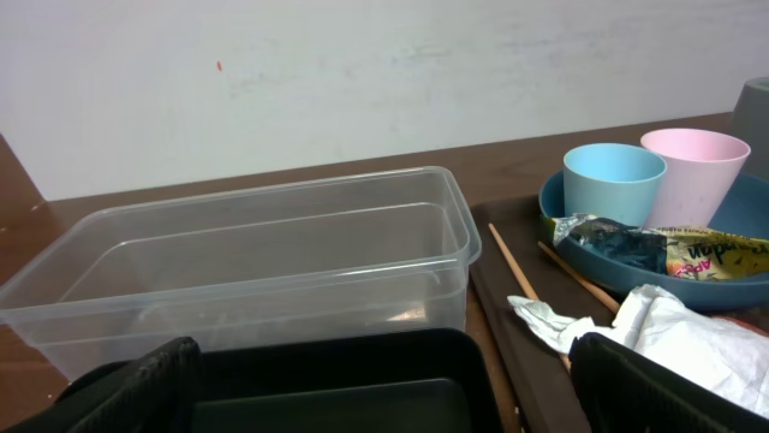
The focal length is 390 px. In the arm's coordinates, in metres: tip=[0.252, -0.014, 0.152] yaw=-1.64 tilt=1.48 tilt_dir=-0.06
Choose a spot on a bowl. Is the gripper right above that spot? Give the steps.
Bowl: at (740, 218)
Going straight down, the gripper lands: below the picture
Gap right in the picture ≈ 0.299 m
Gap up in the picture ≈ 0.227 m
Picture right, in the arm's axes = (cos(yaw), sin(yaw)) = (cos(-1.64), sin(-1.64)) = (-0.069, -0.998)
Picture up, in the arm's axes = (-sin(yaw), cos(yaw)) = (0.998, -0.069)
Move = gap right * picture right + gap up * picture up = 0.299 * (-0.069, -0.998) + 0.227 * (0.998, -0.069) = (0.206, -0.314) m
New position = tip + move = (0.252, -0.014) + (0.206, -0.314) = (0.458, -0.328) m
Distance to move = sqrt(0.206^2 + (-0.314)^2) = 0.376 m
Lined up (within 0.02 m)? 0.376 >= 0.02, so no
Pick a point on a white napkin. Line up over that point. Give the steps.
White napkin: at (698, 344)
Going straight down, the gripper lands: below the picture
Gap right in the picture ≈ 0.181 m
Gap up in the picture ≈ 0.100 m
Picture right, in the arm's axes = (cos(yaw), sin(yaw)) = (cos(-1.64), sin(-1.64)) = (-0.069, -0.998)
Picture up, in the arm's axes = (-sin(yaw), cos(yaw)) = (0.998, -0.069)
Move = gap right * picture right + gap up * picture up = 0.181 * (-0.069, -0.998) + 0.100 * (0.998, -0.069) = (0.087, -0.188) m
New position = tip + move = (0.252, -0.014) + (0.087, -0.188) = (0.339, -0.202) m
Distance to move = sqrt(0.087^2 + (-0.188)^2) = 0.207 m
Lined up to begin with (within 0.02 m)? 0.207 >= 0.02, so no
